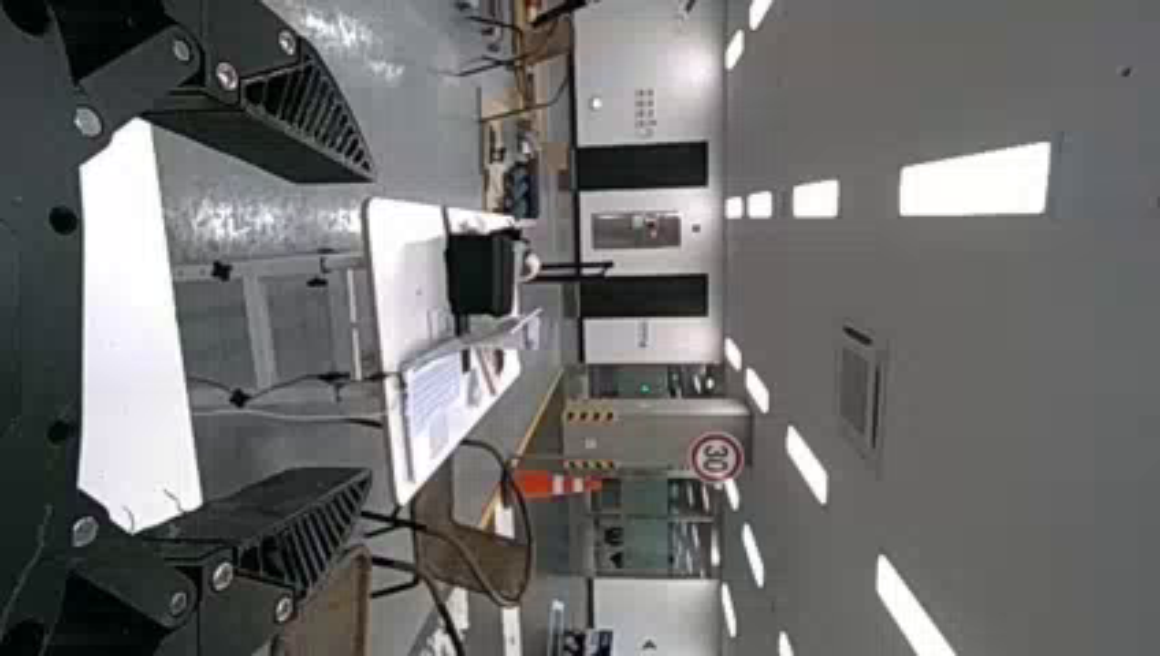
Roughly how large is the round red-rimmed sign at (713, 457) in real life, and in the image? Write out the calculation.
Actual size ≈ 43.7 cm
Opposite edges: (690, 457), (742, 457)
Size in the image = 742 − 690 = 52 px
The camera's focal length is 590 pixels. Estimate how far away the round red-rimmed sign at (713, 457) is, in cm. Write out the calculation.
Depth = focal length × actual size ÷ size in the image = 590 × 43.7 ÷ 52 = 495.8 cm
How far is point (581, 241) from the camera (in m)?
10.463
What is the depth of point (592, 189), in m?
10.350
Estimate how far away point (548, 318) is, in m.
8.447
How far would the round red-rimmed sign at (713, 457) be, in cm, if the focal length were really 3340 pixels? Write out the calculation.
Depth = focal length × actual size ÷ size in the image = 3340 × 43.7 ÷ 52 = 2806.9 cm
